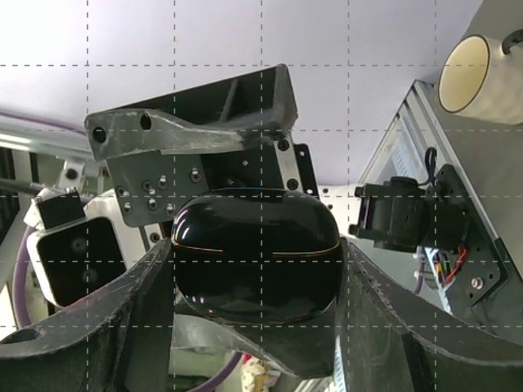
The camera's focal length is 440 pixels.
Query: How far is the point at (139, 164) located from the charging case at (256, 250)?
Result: 10.9 cm
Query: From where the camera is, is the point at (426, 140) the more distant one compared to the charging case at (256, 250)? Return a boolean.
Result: True
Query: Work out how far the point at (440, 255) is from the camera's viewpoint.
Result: 60.6 cm
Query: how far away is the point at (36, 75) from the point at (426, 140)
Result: 66.4 cm
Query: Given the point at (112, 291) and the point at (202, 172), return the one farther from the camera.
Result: The point at (202, 172)
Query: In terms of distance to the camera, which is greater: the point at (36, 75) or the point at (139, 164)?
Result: The point at (36, 75)
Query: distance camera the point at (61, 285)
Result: 23.1 cm
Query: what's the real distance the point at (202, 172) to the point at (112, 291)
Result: 11.8 cm
